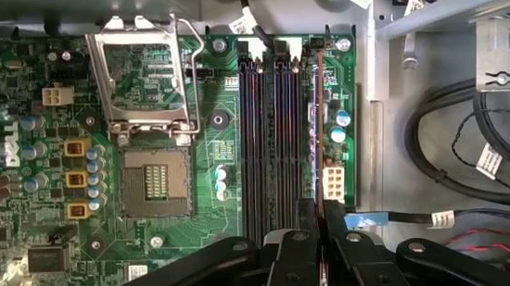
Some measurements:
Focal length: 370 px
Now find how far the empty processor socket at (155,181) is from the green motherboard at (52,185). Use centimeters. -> Roughly 6.2 cm.
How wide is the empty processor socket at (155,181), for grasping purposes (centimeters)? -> Around 4.0 cm across.
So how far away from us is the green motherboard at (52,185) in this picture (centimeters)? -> 21.6 cm, roughly.
